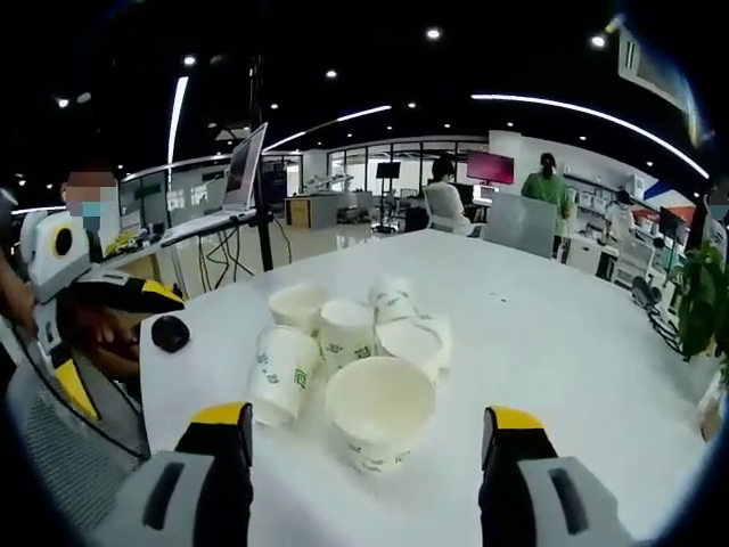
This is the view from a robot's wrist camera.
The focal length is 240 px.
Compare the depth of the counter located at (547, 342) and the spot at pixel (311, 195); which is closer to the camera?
the counter located at (547, 342)
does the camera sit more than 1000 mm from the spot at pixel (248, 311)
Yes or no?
no
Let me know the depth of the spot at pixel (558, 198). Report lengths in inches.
about 59.4 in
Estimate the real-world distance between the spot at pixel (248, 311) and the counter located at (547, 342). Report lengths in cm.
about 53.2 cm
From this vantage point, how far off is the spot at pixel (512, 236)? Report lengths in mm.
about 1260 mm
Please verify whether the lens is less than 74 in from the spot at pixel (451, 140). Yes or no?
no
